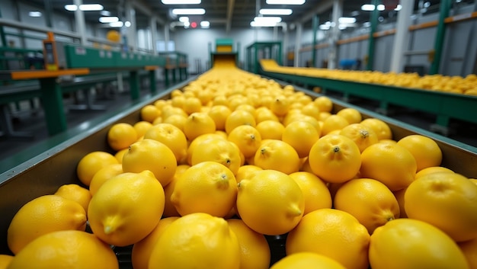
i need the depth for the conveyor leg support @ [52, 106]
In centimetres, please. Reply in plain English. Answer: 312 cm from the camera.
